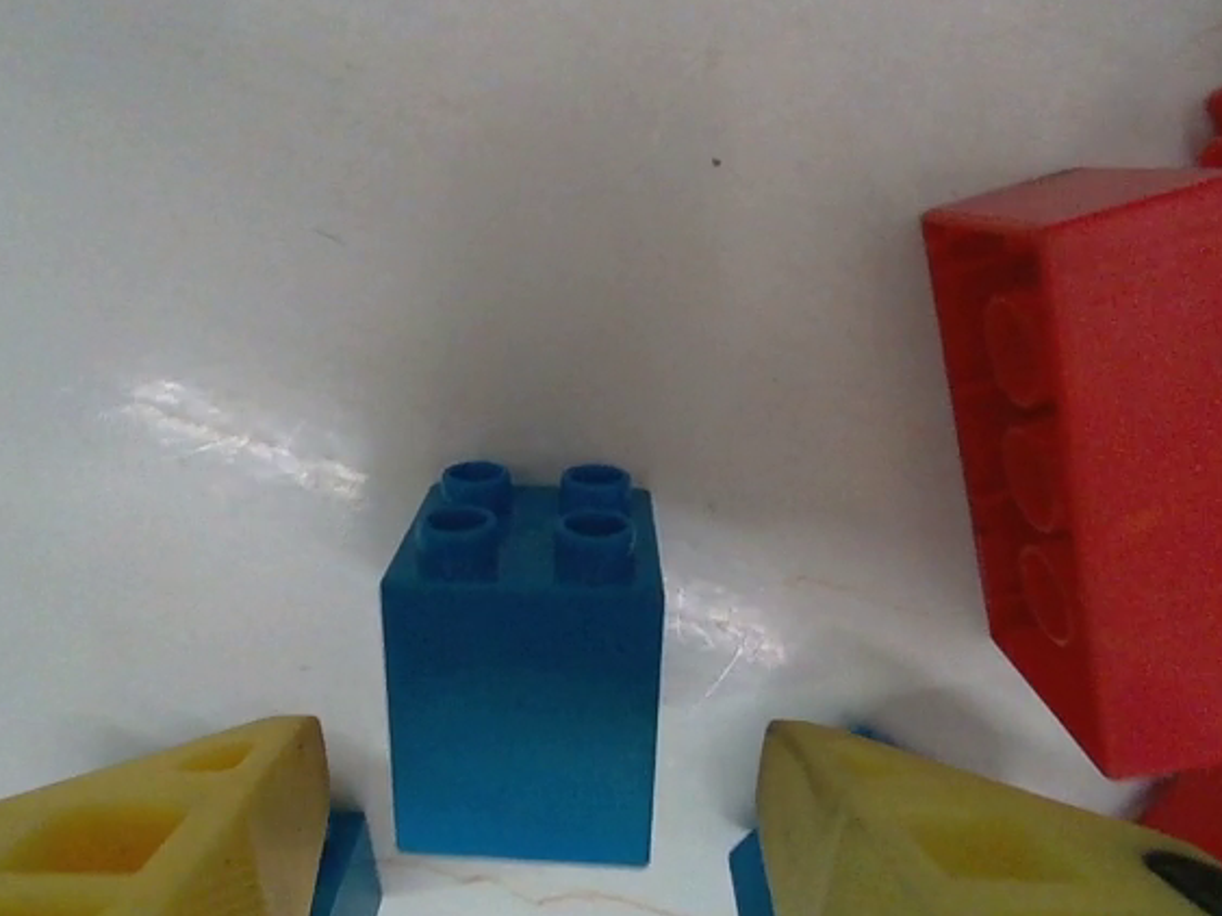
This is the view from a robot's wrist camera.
- To grasp the upright blue brick @ column 526, row 673, what opening width is needed?
a) 3.1 cm
b) 1.6 cm
- a
- How far into the scene is the red brick @ column 1103, row 478, counting from the camera?
a) 19.4 cm
b) 29.5 cm
c) 12.8 cm
d) 8.4 cm
- d
- Along its longest axis, how long is the upright blue brick @ column 526, row 673?
a) 4.8 cm
b) 10.1 cm
c) 21.0 cm
- a
